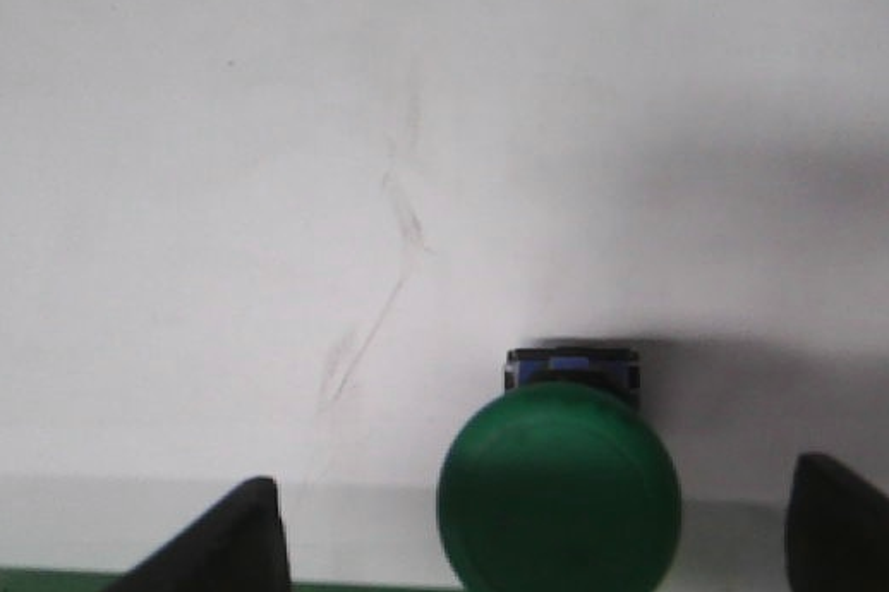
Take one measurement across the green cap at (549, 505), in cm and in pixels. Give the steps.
True span ≈ 3.9 cm
Edge pixels: (436, 505), (680, 505)
Span in the image = 680 - 436 = 244 px
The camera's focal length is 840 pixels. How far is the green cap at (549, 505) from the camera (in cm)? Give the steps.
Depth = focal length · true span / span in the image = 840 · 3.9 / 244 = 13.4 cm
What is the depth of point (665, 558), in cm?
13.2
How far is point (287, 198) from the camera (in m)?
0.214
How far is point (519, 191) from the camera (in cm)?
20.8
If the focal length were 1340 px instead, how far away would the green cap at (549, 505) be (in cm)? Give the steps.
Depth = focal length · true span / span in the image = 1340 · 3.9 / 244 = 21.4 cm
